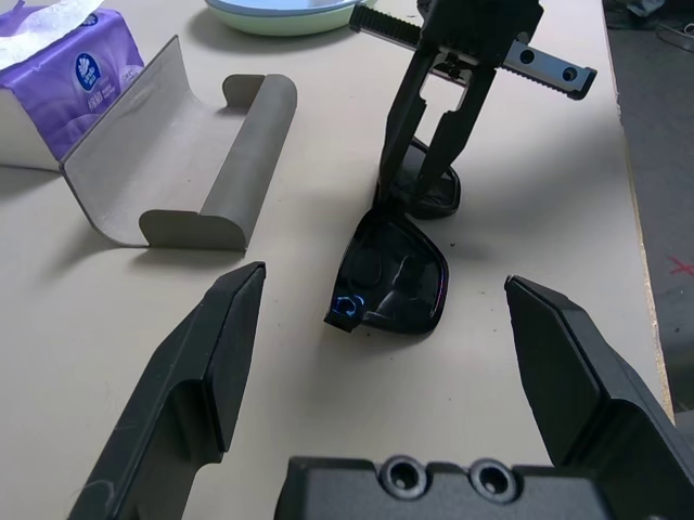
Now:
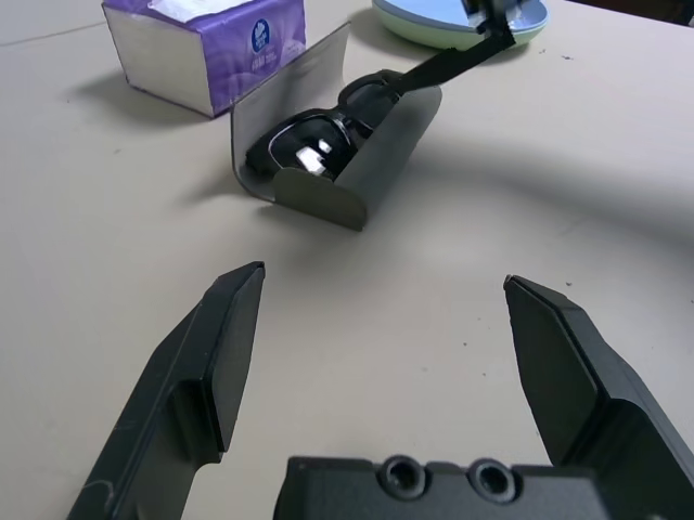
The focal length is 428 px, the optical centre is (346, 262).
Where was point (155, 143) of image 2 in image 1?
[2, 217]
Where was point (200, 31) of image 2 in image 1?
[9, 86]
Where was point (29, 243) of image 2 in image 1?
out of view
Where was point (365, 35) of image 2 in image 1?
[210, 38]
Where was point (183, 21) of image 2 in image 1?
out of view
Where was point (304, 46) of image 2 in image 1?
[143, 69]
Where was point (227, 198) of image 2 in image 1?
[97, 256]
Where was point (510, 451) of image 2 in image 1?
[429, 422]
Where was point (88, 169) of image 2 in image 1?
out of view
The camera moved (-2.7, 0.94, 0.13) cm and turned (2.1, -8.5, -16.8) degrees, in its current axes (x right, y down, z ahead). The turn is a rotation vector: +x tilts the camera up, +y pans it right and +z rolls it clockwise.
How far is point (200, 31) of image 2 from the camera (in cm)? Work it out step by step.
Same point in image 1: (9, 86)
Lens distortion: small
With the camera's turn undone = (9, 86) rotated by (-2.1, 8.5, 16.8) degrees = (159, 47)
Shift in x = 159 - 200 = -41 px
Pixels from centre = 159 - 346 = -187 px
Depth = (focal length * move right - pixels from centre * move ahead) / shift = (428 * (-2.7) - (-187) * 0.13) / (-41) = (-1155.6 - (-24.31)) / (-41) = -1131.29 / (-41) = 27.6 cm
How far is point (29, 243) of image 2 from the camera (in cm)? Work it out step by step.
Same point in image 1: out of view, so can't triangulate
Depth ~ 22.5 cm
